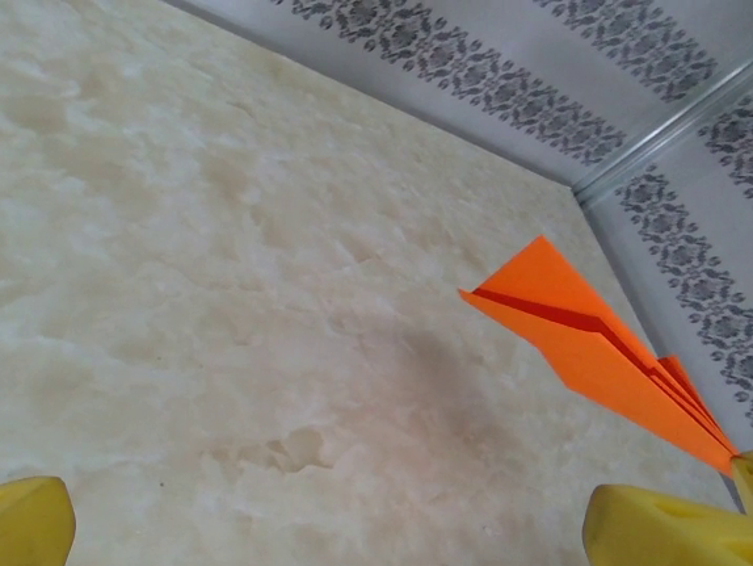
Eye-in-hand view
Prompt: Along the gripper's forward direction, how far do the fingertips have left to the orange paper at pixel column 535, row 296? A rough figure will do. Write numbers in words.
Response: Two hundred twenty-six millimetres

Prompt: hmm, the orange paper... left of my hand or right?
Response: Right

